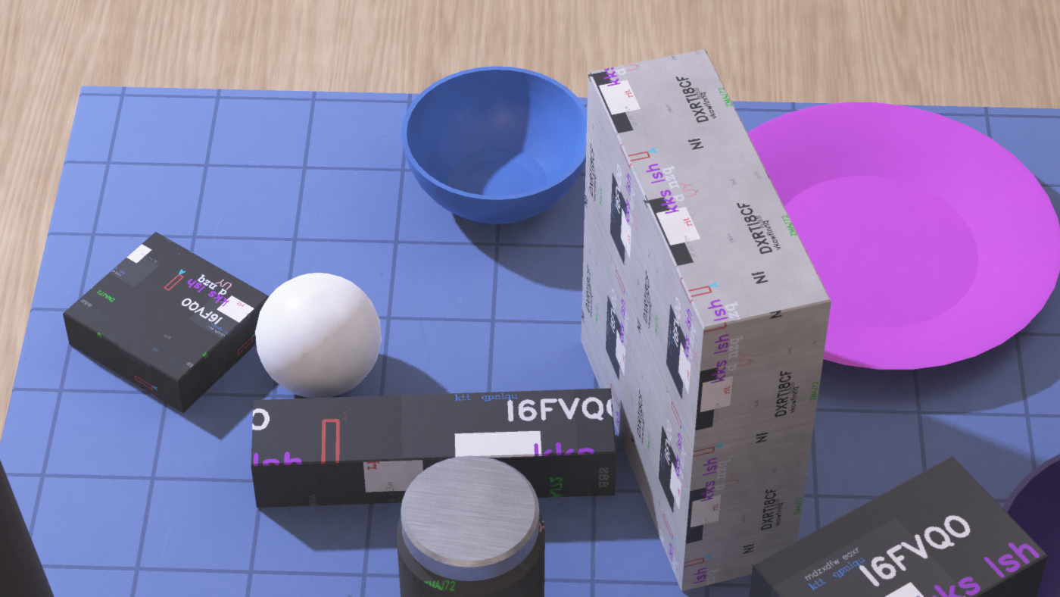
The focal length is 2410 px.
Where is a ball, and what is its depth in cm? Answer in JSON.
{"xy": [318, 336], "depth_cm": 125.0}
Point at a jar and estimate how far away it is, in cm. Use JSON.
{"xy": [471, 532], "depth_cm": 111.4}
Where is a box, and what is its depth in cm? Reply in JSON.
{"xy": [426, 433], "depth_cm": 123.5}
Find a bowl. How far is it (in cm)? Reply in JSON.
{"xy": [496, 142], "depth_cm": 141.9}
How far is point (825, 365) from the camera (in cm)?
131.4
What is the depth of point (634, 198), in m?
1.14
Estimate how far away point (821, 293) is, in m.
1.08
